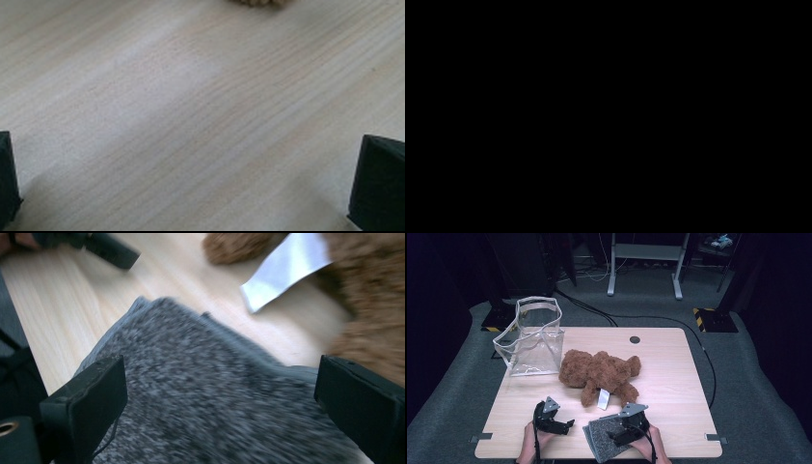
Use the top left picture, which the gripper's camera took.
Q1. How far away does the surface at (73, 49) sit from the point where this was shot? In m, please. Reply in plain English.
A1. From the viewpoint of this photo, the surface at (73, 49) is 0.118 m away.

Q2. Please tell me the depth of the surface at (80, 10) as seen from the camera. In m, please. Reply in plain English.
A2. The estimated depth of the surface at (80, 10) from the camera is 0.127 m.

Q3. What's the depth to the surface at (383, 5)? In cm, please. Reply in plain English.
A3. The surface at (383, 5) is at a depth of 15.0 cm.

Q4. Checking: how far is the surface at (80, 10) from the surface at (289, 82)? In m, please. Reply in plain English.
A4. Taking depth into account, the surface at (80, 10) and the surface at (289, 82) are 0.081 m apart.

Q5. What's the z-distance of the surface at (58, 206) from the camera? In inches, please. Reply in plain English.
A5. The surface at (58, 206) lies at roughly 3.6 in from the camera.

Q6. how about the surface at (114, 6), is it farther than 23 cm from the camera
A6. No

